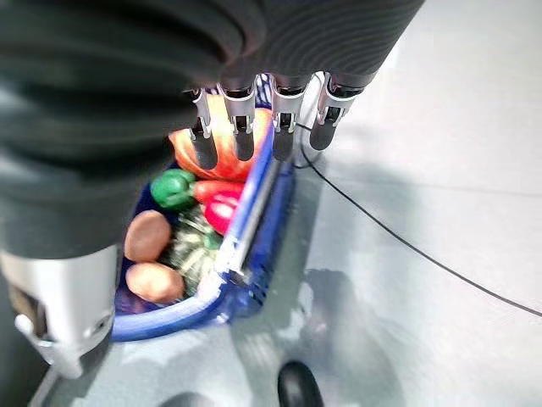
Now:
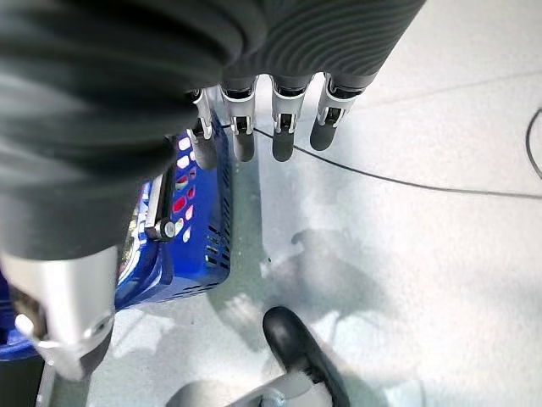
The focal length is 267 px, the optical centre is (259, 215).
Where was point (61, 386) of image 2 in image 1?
hidden
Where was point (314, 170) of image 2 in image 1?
[373, 236]
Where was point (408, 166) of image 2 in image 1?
[477, 265]
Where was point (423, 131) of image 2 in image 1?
[502, 233]
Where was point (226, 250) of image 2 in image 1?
[265, 286]
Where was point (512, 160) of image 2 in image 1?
out of view
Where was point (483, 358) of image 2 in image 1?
out of view
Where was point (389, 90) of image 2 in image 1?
[475, 180]
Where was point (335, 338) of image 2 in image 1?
out of view
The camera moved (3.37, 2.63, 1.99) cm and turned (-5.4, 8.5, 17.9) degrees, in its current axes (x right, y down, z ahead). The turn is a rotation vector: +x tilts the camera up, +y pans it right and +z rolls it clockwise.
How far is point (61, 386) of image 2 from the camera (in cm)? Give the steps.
Match in image 1: hidden, so can't triangulate
Estimated depth ≈ 59.1 cm
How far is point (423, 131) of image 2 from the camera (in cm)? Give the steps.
Match in image 1: (502, 233)
Lens distortion: small
Corrected for the turn = (502, 233) rotated by (5.4, -8.5, -17.9) degrees = (431, 145)
Shift in y = 145 - 131 = 14 px
Pixels from centre = 145 - 215 = -70 px
Depth = (focal length * move down - pixels from centre * move ahead) / shift = (267 * 2.63 - (-70) * 1.99) / 14 = (702.21 - (-139.3)) / 14 = 841.51 / 14 = 60.1 cm
